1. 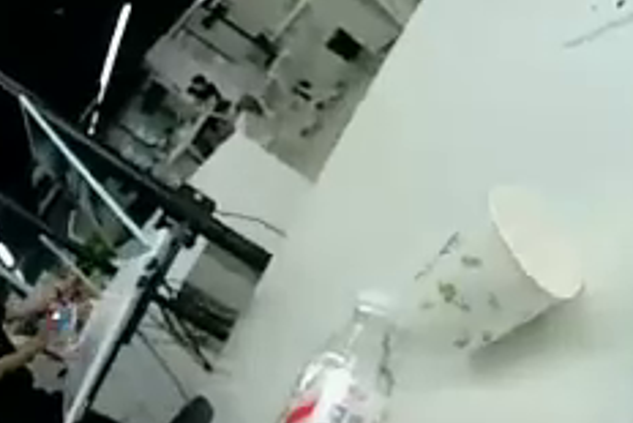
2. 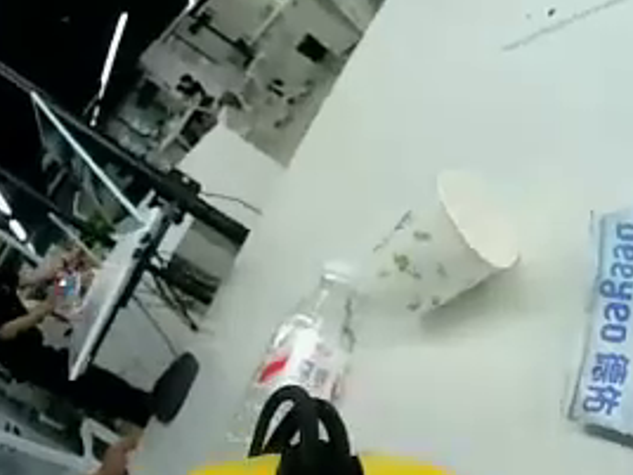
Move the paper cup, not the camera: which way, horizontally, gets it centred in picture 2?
left

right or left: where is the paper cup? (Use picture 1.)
right

